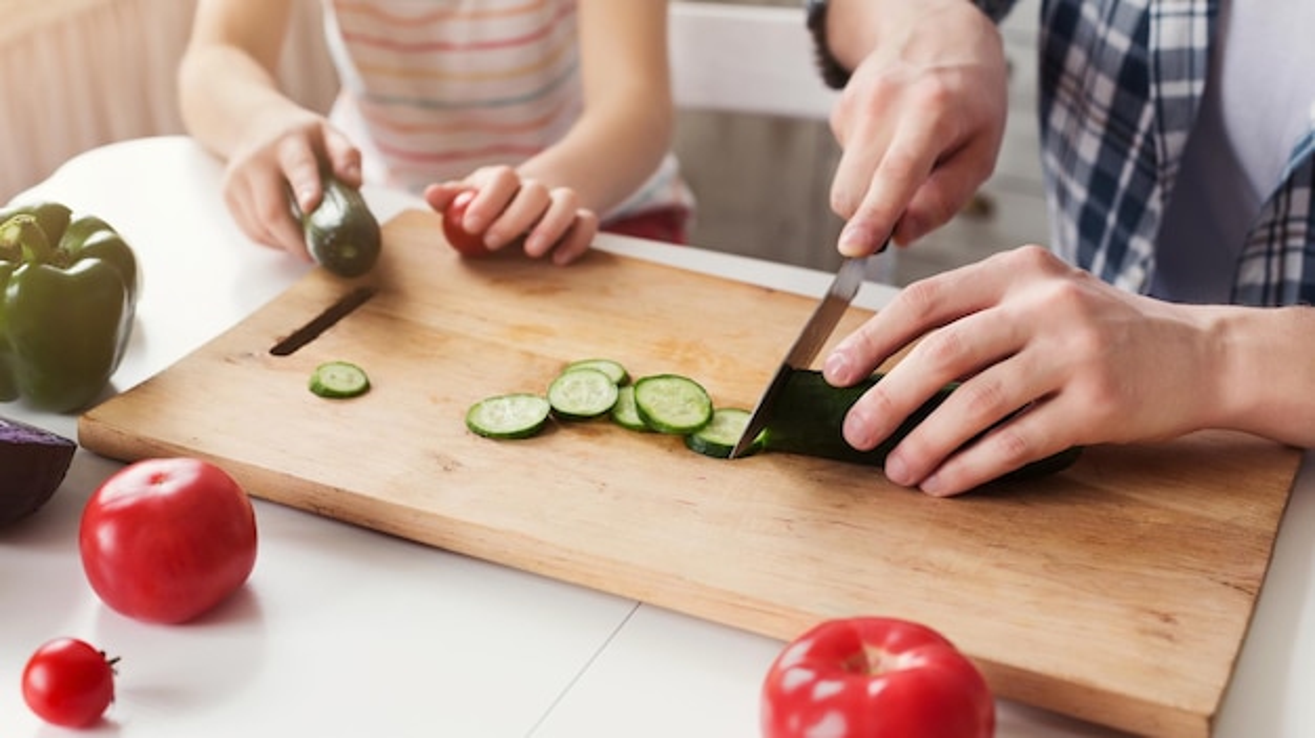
Does the red tomato @ (167, 539) fit in 10 centimetres of space side to side? Answer yes or no. Answer: yes
Exceeds 2 centimetres in width: the cucumber @ (828, 408)? Answer yes or no. Answer: yes
Quick question, how long is the cucumber slice pile @ (616, 404)? Measure in centimeters. Answer: about 12.6 centimetres
Tell me the distance from the viewpoint to the cucumber slice pile @ (616, 404). Measure in centimeters. Answer: about 101.7 centimetres
